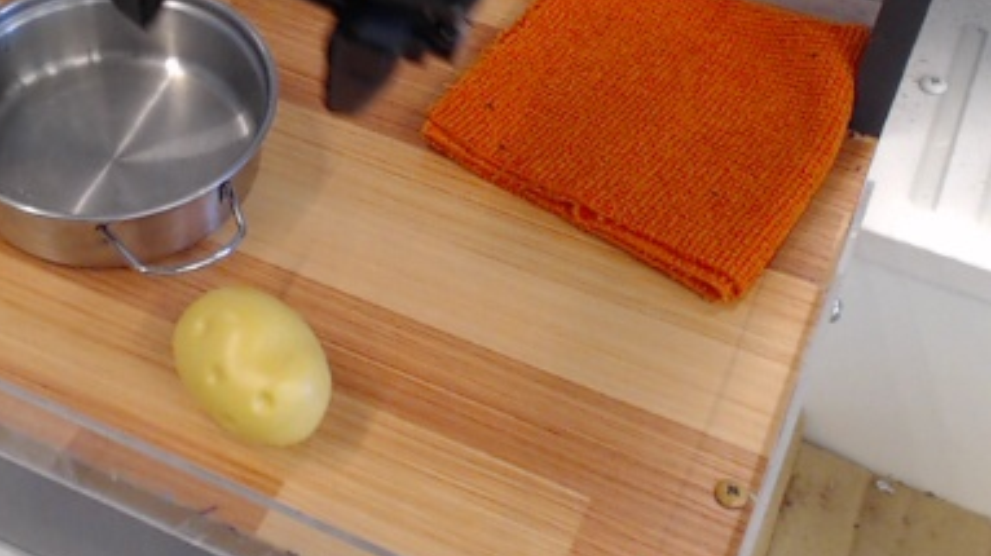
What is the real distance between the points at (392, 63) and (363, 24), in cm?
1.0
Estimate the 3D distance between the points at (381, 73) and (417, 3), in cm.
2.6
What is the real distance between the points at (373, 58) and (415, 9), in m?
0.015
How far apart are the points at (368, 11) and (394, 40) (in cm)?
1.0
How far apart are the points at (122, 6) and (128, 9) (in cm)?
0.1
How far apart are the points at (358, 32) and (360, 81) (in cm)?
2.0
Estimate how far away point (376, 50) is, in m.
0.339
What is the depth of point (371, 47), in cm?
33.9
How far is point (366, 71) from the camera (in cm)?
35.2
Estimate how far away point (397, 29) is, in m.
0.338
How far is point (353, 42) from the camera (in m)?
0.341
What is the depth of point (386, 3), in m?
0.338
